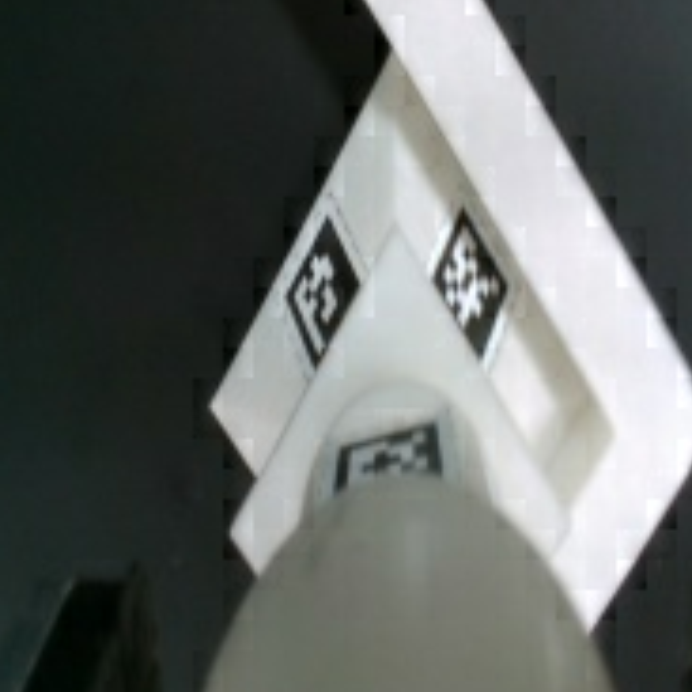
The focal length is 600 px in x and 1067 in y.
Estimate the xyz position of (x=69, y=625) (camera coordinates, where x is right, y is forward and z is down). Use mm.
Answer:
(-34, 77, 19)

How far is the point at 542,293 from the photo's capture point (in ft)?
0.523

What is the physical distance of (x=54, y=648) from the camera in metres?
0.075

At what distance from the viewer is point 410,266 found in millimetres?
128

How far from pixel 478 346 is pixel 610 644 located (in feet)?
0.279

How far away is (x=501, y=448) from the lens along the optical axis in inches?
5.22

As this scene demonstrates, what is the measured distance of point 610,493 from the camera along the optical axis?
167 mm

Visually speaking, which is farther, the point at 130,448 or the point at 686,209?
the point at 130,448

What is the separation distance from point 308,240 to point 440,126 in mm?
48

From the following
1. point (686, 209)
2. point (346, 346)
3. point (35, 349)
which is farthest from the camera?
point (35, 349)

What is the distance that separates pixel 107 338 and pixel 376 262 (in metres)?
0.113

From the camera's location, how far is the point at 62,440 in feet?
0.687

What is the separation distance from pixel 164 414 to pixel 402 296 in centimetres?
10.7

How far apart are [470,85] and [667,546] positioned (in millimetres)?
118

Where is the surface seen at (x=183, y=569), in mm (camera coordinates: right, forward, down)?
(-56, 213, 43)

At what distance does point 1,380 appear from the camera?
20.8 centimetres

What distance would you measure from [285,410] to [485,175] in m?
0.073

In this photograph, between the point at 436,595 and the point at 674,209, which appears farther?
the point at 674,209

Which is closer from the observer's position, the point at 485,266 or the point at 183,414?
the point at 485,266

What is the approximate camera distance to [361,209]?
0.174 meters

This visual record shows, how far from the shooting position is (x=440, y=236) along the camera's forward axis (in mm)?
174

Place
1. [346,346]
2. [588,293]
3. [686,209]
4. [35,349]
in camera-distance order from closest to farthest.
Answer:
1. [346,346]
2. [588,293]
3. [686,209]
4. [35,349]

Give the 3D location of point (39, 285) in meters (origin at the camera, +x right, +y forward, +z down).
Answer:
(-0.100, 0.202, -0.011)
